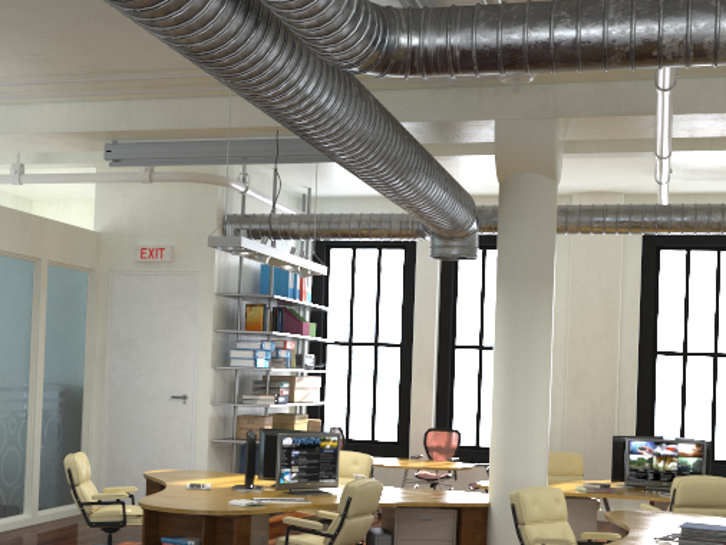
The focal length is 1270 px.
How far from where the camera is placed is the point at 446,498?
11.9 metres

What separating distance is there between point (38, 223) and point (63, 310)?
131cm

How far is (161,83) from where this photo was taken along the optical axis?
38.1 ft

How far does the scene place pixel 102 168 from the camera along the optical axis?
15815 mm

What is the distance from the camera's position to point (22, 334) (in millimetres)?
13863

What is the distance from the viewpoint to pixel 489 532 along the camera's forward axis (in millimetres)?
11616

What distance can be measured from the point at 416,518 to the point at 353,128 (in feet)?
15.5

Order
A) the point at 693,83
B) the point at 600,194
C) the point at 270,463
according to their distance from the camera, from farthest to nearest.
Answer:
the point at 600,194, the point at 270,463, the point at 693,83

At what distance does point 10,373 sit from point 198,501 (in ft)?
13.3

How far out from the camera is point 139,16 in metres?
5.38

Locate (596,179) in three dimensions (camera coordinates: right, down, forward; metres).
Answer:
(2.91, -1.16, 16.79)

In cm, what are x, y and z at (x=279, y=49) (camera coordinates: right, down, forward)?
(-43, -112, 648)

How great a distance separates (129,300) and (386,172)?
22.3 feet

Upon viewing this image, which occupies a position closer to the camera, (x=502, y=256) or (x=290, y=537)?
(x=290, y=537)

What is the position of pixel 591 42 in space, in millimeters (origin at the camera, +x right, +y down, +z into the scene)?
(1062, -1082, 6293)

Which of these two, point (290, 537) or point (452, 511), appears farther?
point (452, 511)

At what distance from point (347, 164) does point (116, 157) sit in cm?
448

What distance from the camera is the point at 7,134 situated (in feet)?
41.2

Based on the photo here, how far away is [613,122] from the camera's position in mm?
11584

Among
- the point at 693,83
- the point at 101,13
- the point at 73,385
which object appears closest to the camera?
the point at 101,13

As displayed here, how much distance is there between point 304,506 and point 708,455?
17.4ft

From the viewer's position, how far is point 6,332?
532 inches

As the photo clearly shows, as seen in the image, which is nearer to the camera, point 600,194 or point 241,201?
point 241,201
